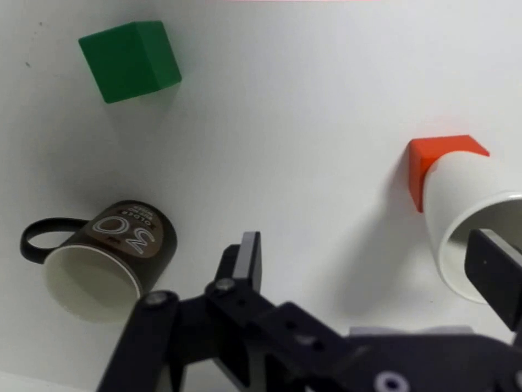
Q1. Subtracting the camera distance of the white mug at (477, 197) from that of the dark mug at (135, 246), is the result negative or positive?
A1. Positive

Q2. Reading the image from its right edge, does the red-orange block at (428, 149) come later than the dark mug at (135, 246)?
A2. No

Q3. If the left arm grips the dark mug at (135, 246) across its width and the right arm grips the green block at (128, 53) the same way, which arm's gripper is open wider, left arm or right arm?
A3. Left arm

Q4. Which side of centre would the red-orange block at (428, 149) appear on in a copy of this photo wrongly mirrored left-to-right twice, left or right?
A4. Right

Q5. Would the green block at (128, 53) slide through a gap that the dark mug at (135, 246) only barely fits through?
A5. Yes

Q6. Would the lens need a longer focus distance for the red-orange block at (428, 149) than for the white mug at (477, 197)?
A6. Yes

